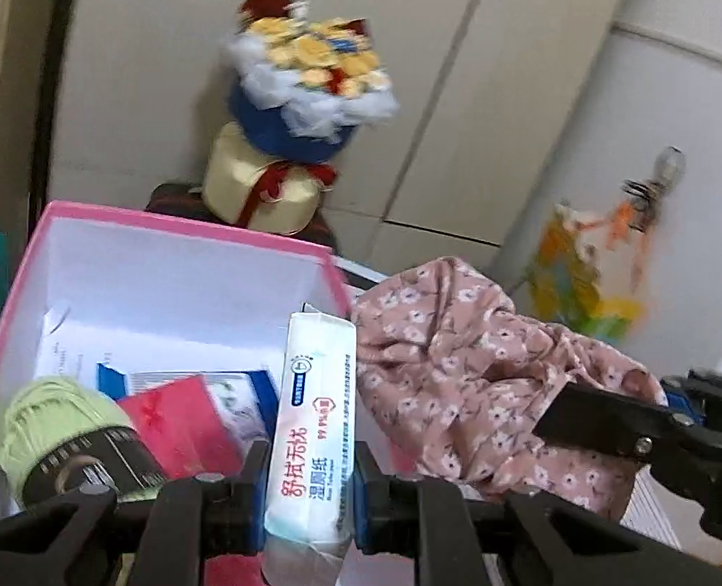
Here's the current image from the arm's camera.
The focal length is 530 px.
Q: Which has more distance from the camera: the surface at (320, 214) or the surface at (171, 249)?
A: surface at (320, 214)
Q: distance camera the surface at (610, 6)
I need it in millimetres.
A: 976
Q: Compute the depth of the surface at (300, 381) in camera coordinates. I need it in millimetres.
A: 146
